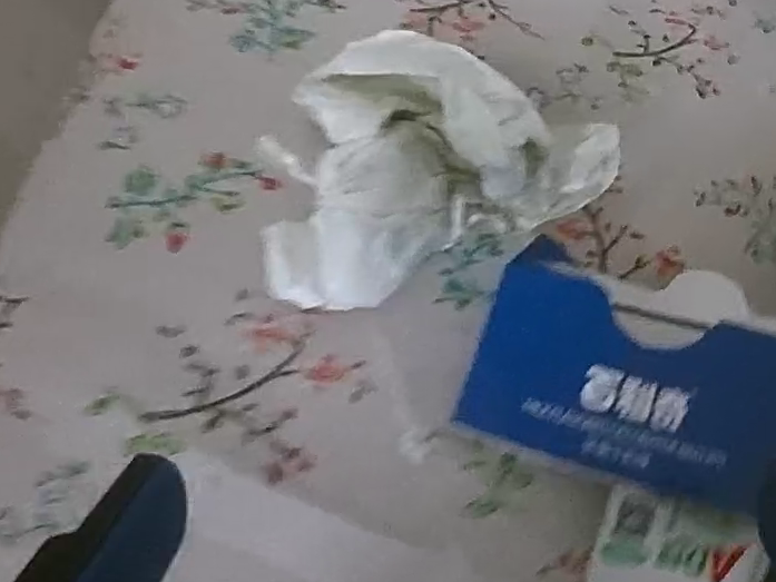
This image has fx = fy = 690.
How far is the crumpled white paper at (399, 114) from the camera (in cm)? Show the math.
Actual size ≈ 6.5 cm
Edges: (365, 37), (456, 242)
Size in pixels = √((456 − 365)² + (242 − 37)²) = 224 px
Distance from the camera = focal length × actual size / size in pixels = 690 × 6.5 / 224 = 20.0 cm
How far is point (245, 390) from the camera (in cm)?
17.7
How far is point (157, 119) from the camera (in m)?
0.20
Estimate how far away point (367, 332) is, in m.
0.19
